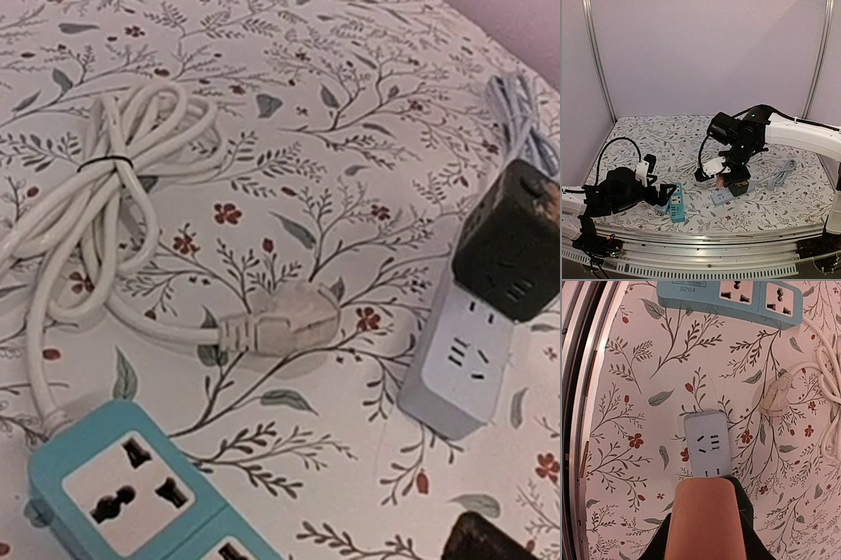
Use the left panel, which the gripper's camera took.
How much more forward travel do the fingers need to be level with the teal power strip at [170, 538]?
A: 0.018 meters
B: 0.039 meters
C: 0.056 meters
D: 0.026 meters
C: 0.056 meters
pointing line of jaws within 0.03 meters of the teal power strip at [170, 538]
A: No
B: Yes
A: No
